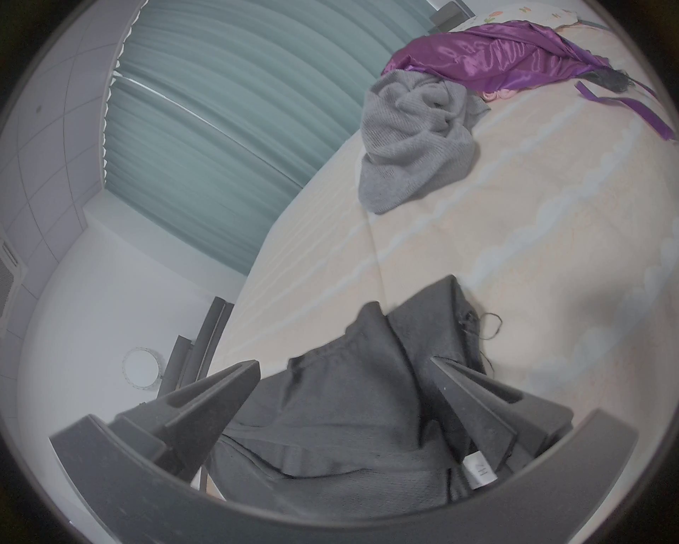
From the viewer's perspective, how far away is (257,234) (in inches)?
73.36

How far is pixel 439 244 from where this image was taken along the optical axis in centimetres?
14.0

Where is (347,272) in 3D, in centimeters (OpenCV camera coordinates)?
(1.1, 0.0, 22.5)

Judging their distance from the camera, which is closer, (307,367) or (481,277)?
(481,277)

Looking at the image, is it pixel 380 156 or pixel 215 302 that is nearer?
pixel 380 156

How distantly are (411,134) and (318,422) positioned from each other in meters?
0.287

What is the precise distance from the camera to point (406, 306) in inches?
4.81

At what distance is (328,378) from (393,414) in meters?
0.071

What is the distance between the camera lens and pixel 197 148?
113.8 centimetres

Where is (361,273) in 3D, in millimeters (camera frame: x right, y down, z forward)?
(25, 2, 202)

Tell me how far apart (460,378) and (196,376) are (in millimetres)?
2437

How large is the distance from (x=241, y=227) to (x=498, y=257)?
6.911 ft

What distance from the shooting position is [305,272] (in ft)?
1.094

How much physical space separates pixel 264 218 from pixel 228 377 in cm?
187.2

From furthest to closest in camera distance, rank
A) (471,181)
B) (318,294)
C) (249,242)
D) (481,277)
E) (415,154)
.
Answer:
1. (249,242)
2. (318,294)
3. (415,154)
4. (471,181)
5. (481,277)

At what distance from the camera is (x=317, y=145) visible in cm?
119.5

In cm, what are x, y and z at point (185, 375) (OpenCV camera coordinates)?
(-166.3, 112.5, 144.9)

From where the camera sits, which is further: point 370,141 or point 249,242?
point 249,242

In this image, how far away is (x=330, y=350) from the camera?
163 millimetres

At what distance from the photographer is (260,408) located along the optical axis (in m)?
0.204

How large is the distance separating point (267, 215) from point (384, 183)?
1.704m

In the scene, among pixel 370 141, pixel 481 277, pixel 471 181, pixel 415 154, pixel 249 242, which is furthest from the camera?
pixel 249 242

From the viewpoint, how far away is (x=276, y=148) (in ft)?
3.966
